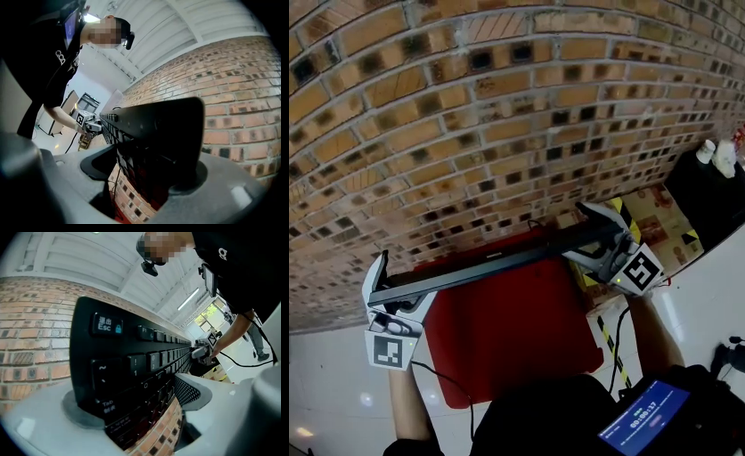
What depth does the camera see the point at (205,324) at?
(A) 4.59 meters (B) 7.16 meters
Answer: (A)
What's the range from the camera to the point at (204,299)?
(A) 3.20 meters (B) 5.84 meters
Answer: (A)
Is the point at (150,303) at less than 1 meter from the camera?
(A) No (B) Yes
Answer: (A)
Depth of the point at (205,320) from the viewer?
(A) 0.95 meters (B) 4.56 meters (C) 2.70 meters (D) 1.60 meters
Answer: (B)
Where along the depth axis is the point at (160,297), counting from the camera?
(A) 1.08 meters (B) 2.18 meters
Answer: (B)
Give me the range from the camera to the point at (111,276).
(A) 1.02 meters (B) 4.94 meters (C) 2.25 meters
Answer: (A)
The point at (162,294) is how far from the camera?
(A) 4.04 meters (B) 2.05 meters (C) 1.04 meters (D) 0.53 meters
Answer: (B)
